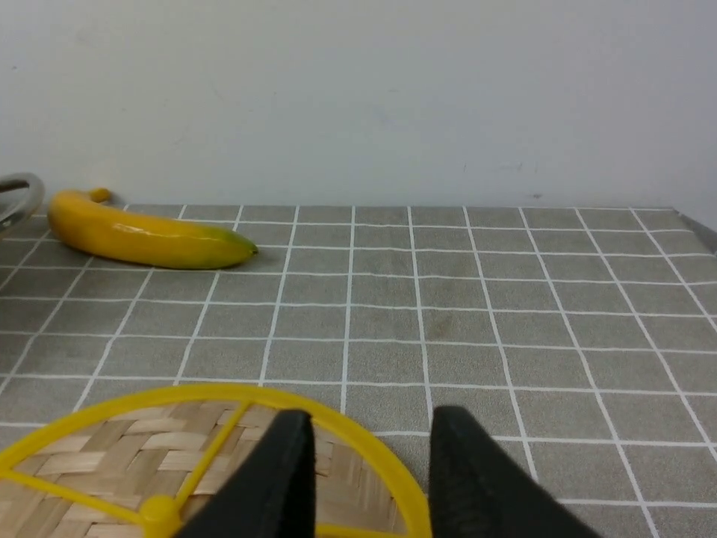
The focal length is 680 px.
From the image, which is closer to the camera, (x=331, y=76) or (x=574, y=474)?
(x=574, y=474)

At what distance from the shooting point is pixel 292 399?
0.346 m

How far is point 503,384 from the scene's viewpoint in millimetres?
375

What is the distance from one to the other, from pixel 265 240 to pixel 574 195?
10.42 inches

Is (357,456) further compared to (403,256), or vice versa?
(403,256)

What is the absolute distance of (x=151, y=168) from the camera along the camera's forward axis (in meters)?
0.565

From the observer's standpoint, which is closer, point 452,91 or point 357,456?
point 357,456

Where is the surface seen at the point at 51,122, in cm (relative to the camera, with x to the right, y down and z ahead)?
(-24.5, -11.7, 54.4)

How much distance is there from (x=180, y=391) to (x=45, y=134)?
0.308 meters

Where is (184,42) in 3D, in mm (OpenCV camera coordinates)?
(-130, -169, 508)

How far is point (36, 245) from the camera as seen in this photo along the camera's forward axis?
0.506m

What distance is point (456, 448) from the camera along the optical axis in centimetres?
9.7

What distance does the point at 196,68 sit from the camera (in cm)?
51.8

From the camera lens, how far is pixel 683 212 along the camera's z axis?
589 mm

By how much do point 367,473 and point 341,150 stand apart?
1.044 ft

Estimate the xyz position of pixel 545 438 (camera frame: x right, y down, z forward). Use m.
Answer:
(0.093, 0.085, 0.338)

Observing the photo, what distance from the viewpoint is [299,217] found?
561mm

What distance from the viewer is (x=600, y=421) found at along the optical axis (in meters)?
0.348

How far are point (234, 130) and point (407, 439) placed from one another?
1.026ft

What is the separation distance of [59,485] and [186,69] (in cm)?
33.6

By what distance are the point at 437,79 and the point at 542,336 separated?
0.222 metres
